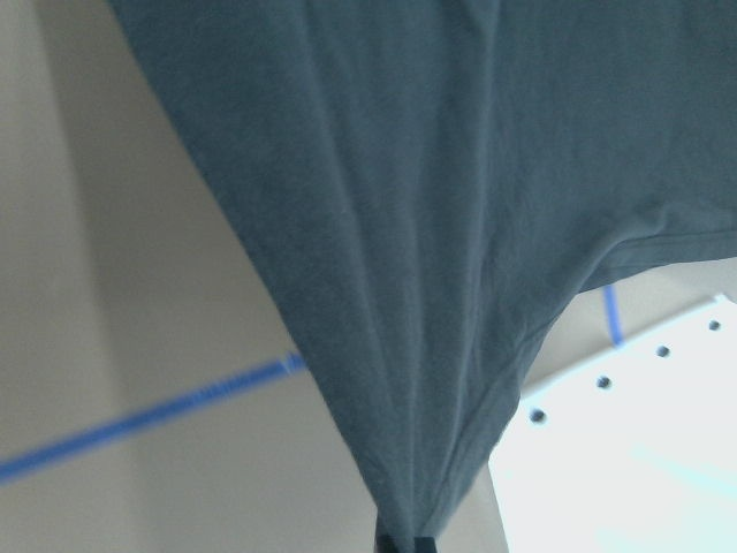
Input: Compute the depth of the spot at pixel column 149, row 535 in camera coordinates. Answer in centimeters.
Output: 27.2 centimeters
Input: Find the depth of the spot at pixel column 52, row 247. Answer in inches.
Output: 9.4 inches
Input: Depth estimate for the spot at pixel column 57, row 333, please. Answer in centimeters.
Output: 24.7 centimeters
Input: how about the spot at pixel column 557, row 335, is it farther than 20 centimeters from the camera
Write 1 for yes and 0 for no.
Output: 1
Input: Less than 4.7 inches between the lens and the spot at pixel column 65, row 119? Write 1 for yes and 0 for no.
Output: 0
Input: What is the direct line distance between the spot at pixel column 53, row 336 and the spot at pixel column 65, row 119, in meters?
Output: 0.099 meters
